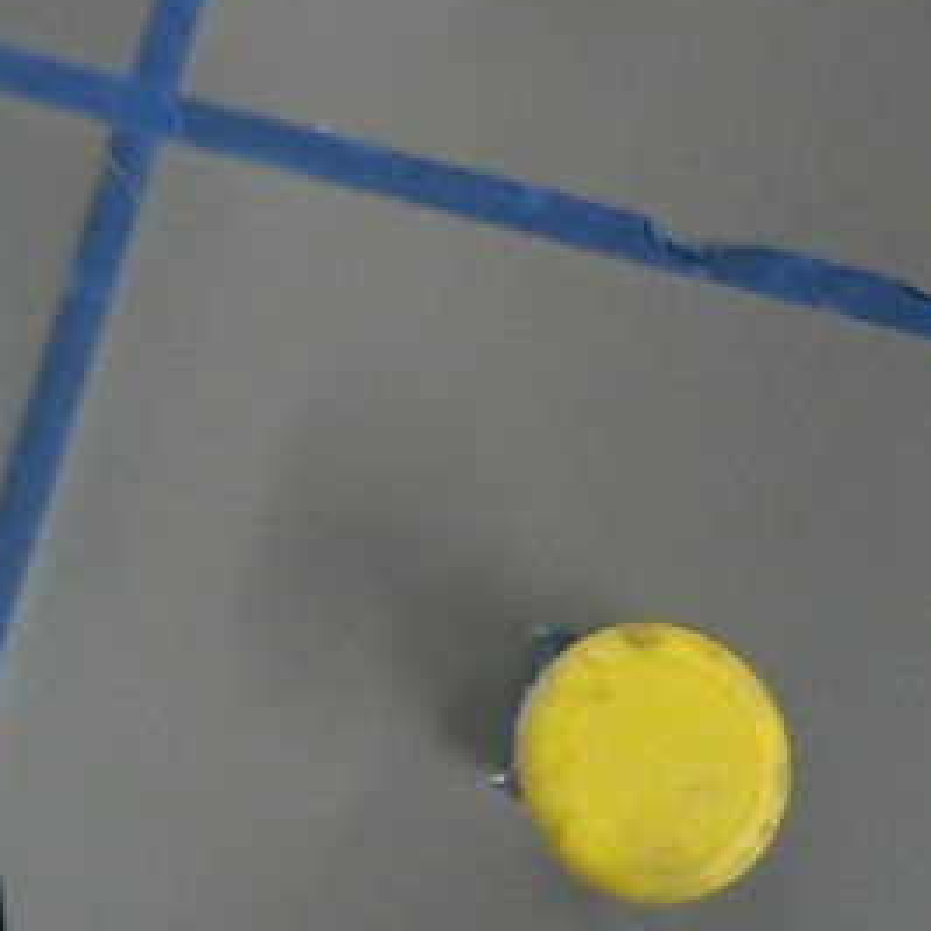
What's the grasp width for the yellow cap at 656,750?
Maybe 3.7 cm.
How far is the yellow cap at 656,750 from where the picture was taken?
Estimated at 22.8 cm.
